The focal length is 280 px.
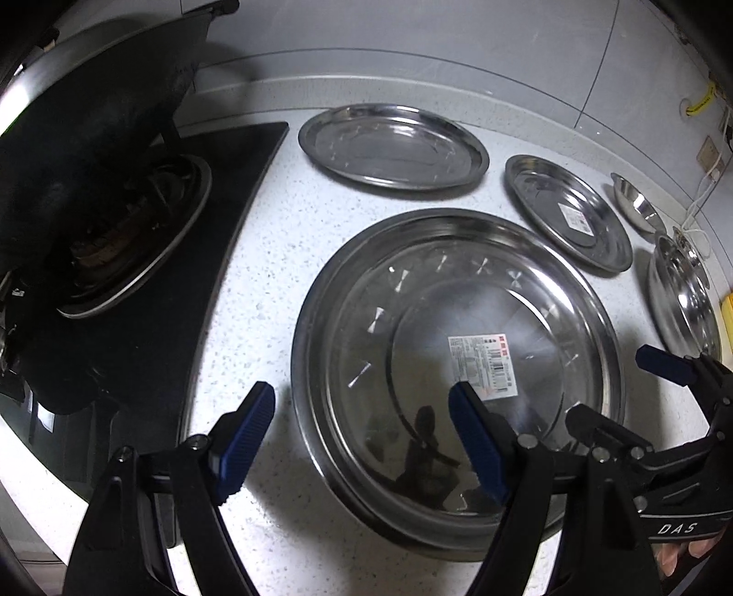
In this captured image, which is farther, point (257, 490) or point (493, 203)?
point (493, 203)

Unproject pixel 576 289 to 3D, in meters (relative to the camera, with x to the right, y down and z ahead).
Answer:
(0.156, -0.013, 0.163)

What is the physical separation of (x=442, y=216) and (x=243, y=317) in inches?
5.49

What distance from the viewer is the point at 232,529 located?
0.303ft

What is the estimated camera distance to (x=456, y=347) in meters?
0.145

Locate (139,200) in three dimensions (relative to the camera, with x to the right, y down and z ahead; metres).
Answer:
(-0.174, -0.084, 0.156)

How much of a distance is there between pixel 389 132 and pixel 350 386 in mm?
262

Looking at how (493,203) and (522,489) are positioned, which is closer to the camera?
(522,489)

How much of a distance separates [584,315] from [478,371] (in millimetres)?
104

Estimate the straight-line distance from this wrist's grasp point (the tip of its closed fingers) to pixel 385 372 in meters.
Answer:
0.013

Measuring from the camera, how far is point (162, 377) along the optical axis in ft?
0.403

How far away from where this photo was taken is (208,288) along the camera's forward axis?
0.499 ft

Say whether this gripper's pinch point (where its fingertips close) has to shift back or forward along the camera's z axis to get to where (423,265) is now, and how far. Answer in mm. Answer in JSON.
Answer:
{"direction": "forward", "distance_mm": 40}

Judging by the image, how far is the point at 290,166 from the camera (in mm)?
218

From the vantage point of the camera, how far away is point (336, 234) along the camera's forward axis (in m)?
0.179

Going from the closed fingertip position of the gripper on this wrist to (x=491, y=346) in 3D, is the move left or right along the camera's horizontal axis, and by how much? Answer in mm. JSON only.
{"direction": "right", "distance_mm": 73}

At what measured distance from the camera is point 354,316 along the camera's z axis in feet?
0.496

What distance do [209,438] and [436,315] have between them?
0.127 m

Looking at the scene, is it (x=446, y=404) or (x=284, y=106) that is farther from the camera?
(x=284, y=106)

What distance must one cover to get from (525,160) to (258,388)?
1.069 ft

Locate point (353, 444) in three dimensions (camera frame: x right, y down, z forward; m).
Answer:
(-0.004, 0.062, 0.117)

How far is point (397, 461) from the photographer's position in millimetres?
115

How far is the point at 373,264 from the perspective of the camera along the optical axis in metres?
0.165

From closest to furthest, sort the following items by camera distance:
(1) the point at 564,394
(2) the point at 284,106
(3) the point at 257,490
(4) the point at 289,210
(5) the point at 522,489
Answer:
(5) the point at 522,489 < (3) the point at 257,490 < (1) the point at 564,394 < (4) the point at 289,210 < (2) the point at 284,106

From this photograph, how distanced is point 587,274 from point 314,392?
232 mm

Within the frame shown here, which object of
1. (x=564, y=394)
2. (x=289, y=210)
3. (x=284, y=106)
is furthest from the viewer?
(x=284, y=106)

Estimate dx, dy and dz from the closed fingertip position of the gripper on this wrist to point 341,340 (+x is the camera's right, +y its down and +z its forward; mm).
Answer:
(-11, -18, 13)
